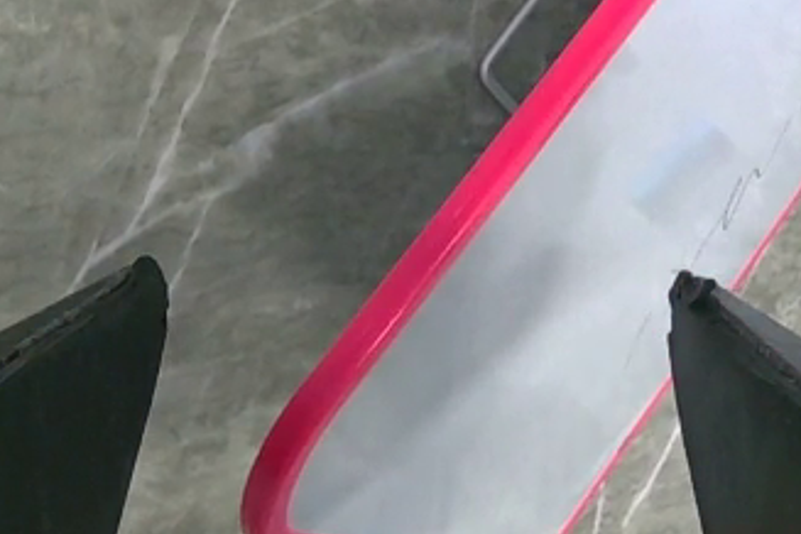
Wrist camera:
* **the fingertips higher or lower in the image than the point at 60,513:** higher
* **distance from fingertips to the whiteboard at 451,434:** 0.054 m
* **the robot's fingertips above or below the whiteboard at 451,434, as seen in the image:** above
